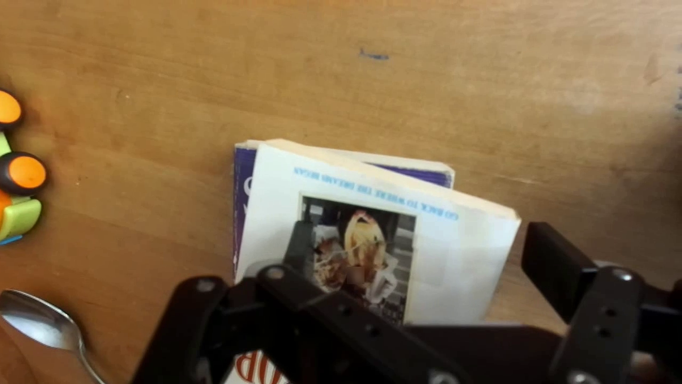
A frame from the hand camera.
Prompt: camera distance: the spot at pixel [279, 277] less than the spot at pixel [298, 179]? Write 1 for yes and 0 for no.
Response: 1

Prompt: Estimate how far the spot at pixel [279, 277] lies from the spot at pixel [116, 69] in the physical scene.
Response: 195 mm

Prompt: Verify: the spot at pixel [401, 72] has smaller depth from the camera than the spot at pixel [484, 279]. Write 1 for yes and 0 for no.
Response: 0

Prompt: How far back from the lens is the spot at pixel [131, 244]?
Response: 260 mm

